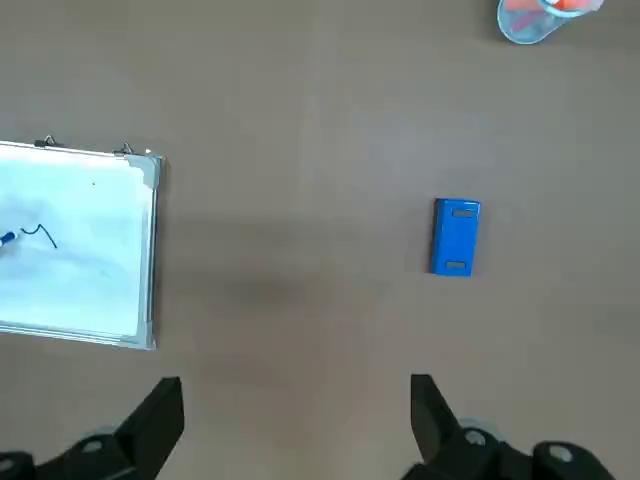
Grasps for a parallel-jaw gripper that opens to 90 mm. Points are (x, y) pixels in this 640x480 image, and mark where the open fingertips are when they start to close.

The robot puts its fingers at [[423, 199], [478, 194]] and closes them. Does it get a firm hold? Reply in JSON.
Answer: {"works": false, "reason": "slips"}

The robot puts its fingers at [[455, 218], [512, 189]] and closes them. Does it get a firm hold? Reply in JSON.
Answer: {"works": false, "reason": "finger_hits_object"}

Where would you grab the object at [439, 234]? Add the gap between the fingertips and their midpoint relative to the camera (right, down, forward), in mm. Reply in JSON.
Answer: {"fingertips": [[421, 232], [482, 240]], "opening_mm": 89, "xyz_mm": [190, -8, 562]}

